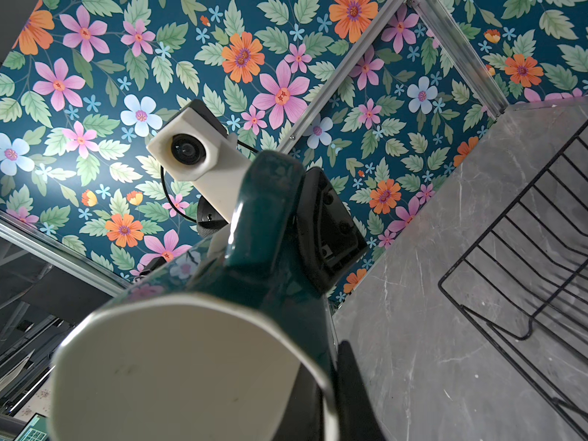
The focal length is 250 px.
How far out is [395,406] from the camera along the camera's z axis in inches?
16.35

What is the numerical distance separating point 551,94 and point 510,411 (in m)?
0.58

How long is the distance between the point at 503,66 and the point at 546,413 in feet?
2.07

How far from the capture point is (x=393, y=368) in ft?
1.50

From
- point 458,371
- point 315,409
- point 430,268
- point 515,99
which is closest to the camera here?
point 315,409

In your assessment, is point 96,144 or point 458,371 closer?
point 458,371

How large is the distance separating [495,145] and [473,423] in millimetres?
542

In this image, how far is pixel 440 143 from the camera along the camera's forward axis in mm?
644

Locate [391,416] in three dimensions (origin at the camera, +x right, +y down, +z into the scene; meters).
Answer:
(0.169, 0.312, 0.412)

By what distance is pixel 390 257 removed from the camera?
0.65 metres

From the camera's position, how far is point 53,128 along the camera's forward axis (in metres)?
0.64

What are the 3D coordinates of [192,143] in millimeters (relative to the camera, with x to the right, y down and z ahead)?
(-64, -47, 167)

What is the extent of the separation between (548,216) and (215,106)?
27.81 inches

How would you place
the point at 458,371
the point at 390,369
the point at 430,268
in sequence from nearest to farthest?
the point at 458,371, the point at 390,369, the point at 430,268

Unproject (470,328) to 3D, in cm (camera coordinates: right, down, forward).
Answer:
(28.9, 16.5, 37.8)

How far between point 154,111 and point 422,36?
0.67 meters

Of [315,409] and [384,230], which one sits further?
[384,230]

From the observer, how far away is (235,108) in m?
0.62

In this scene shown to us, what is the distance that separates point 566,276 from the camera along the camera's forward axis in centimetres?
30.2

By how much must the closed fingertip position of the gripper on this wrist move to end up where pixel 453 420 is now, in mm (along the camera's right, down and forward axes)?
(216, 217, 237)

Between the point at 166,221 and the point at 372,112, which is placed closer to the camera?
the point at 372,112

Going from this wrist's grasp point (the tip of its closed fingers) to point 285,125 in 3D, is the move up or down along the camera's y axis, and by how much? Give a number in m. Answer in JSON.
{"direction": "up", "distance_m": 0.277}

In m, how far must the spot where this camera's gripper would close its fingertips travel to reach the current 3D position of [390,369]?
0.46

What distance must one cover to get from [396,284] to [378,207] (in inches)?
8.85

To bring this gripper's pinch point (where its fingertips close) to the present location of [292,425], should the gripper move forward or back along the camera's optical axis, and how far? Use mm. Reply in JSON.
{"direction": "back", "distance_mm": 33}

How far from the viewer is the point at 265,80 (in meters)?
0.60

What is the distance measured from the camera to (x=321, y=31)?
0.56m
